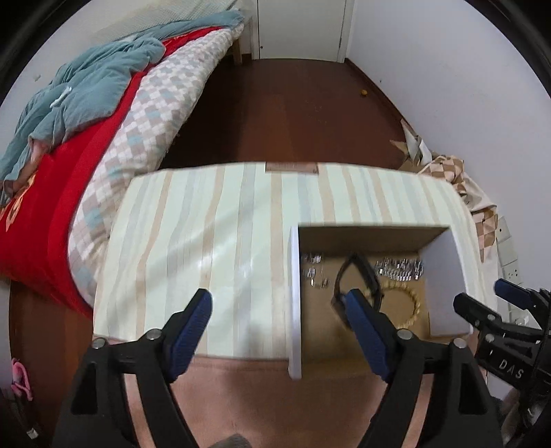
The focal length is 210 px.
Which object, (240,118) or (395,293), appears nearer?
(395,293)

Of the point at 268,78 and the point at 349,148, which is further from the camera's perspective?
the point at 268,78

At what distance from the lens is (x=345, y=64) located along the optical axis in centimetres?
156.1

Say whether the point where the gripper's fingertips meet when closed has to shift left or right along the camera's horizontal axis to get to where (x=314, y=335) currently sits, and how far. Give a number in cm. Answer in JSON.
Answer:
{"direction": "right", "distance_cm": 3.8}

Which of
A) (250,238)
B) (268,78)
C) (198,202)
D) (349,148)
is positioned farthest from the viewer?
(268,78)

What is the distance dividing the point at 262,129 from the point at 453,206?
0.962 metres

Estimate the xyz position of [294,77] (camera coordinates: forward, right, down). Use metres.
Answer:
(1.310, 0.132, -1.215)

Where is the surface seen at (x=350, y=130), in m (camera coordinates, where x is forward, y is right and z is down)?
(1.018, 0.402, -0.572)

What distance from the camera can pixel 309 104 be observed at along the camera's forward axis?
1.117m

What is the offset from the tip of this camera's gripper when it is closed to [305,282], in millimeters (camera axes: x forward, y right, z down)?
(85, 30, 16)

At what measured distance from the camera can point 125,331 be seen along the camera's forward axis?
0.594ft

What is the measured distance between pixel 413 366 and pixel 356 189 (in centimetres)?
25.3

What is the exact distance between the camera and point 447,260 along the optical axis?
173mm

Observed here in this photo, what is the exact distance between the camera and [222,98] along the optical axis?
1151 mm

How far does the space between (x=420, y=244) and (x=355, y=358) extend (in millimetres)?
147

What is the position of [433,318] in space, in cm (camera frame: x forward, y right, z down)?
(18.5, 18.6, 10.1)

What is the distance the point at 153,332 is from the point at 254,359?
0.144m

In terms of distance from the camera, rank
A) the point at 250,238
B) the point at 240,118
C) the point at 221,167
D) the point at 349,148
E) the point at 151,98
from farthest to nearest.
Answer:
1. the point at 240,118
2. the point at 349,148
3. the point at 151,98
4. the point at 221,167
5. the point at 250,238

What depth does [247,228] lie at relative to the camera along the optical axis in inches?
9.53

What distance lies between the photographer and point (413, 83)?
797 millimetres

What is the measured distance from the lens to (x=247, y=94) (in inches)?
46.02

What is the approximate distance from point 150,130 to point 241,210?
292 millimetres

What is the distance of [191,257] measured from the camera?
225 millimetres

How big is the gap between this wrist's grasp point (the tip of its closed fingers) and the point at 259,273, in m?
0.092

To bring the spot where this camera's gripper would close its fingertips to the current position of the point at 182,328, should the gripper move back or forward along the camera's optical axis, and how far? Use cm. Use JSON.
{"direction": "back", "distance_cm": 5.5}

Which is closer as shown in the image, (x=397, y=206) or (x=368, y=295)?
(x=368, y=295)

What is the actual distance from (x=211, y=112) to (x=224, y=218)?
1.135 m
